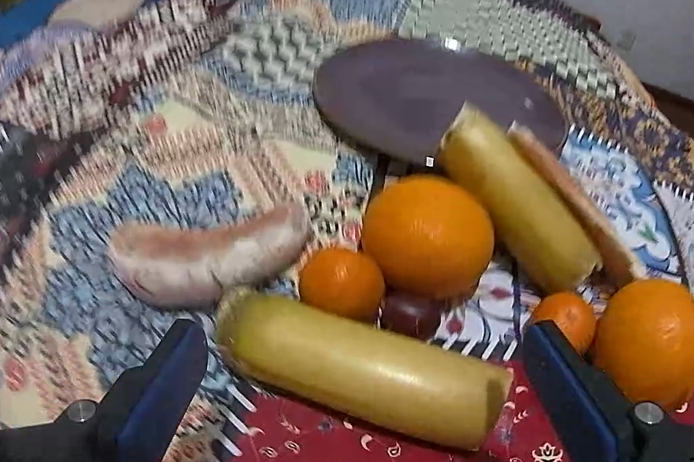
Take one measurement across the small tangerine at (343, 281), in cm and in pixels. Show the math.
True size ≈ 3.7 cm
Endpoints: (301, 268), (384, 295)
Size in the image = √((384 - 301)² + (295 - 268)²) = 87 px
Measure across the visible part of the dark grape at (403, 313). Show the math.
True size ≈ 2.7 cm
Endpoints: (382, 307), (439, 323)
Size in the image = √((439 - 382)² + (323 - 307)²) = 59 px
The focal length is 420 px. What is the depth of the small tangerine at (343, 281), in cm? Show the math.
Depth = focal length × true size / size in the image = 420 × 3.7 / 87 = 17.9 cm
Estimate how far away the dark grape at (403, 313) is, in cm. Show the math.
Depth = focal length × true size / size in the image = 420 × 2.7 / 59 = 19.2 cm
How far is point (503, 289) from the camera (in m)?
0.206
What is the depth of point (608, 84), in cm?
41.4
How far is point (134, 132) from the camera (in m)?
0.217
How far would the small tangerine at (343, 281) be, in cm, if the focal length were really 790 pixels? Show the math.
Depth = focal length × true size / size in the image = 790 × 3.7 / 87 = 33.6 cm
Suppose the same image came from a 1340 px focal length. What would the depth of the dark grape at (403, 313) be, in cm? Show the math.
Depth = focal length × true size / size in the image = 1340 × 2.7 / 59 = 61.3 cm
